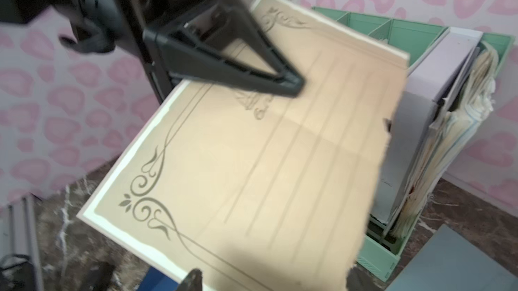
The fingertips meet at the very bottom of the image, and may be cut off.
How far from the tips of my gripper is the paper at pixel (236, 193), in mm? The paper at pixel (236, 193) is 45 millimeters away.
